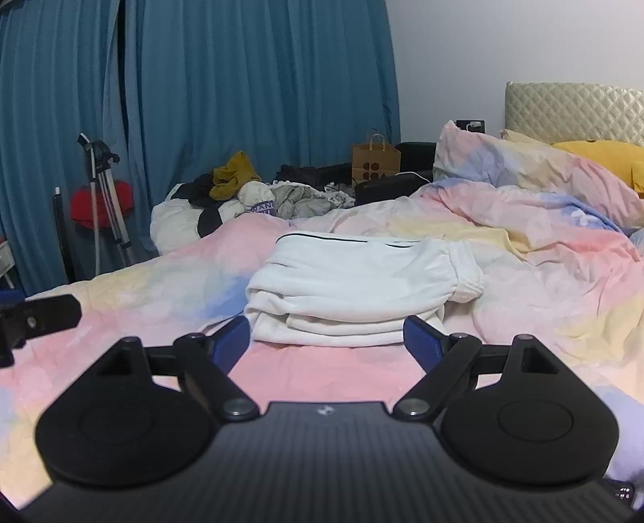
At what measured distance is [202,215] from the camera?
1.293 meters

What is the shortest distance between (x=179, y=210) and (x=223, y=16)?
122.0cm

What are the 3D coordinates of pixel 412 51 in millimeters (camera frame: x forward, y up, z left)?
(1566, 1292, -544)

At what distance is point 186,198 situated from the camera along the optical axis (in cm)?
145.6

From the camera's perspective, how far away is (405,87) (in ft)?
5.791

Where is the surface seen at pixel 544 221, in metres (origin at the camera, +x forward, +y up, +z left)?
(0.563, 0.069, -0.504)

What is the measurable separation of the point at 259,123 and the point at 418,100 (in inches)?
40.22

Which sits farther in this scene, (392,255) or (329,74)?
(329,74)

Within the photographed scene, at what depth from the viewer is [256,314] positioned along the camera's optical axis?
44.2cm

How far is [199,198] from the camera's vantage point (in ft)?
4.562

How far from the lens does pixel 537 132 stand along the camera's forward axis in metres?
0.914

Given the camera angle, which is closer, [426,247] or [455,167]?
[426,247]

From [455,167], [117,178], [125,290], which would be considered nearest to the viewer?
[125,290]

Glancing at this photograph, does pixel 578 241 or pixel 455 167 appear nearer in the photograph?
pixel 578 241

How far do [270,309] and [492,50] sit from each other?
5.022 ft

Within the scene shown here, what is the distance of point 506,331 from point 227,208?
4.005 feet

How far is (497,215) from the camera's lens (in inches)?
26.49

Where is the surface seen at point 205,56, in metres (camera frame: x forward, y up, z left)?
(1.372, 1.143, 0.719)

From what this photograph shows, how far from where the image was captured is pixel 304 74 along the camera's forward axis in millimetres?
1632

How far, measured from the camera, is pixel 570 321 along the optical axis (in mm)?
345

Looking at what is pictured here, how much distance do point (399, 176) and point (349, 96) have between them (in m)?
0.855

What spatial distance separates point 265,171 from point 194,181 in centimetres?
45.4

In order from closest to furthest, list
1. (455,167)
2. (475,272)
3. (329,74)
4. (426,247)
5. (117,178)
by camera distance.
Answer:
(475,272) → (426,247) → (455,167) → (117,178) → (329,74)
